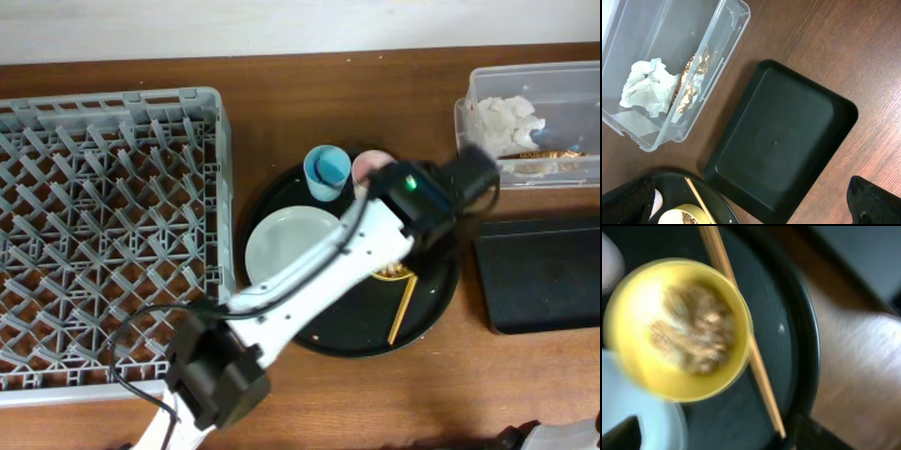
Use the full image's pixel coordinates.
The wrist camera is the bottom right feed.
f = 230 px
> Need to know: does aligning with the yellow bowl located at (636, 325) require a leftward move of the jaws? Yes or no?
Yes.
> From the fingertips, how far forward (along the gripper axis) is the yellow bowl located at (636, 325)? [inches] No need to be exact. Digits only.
5
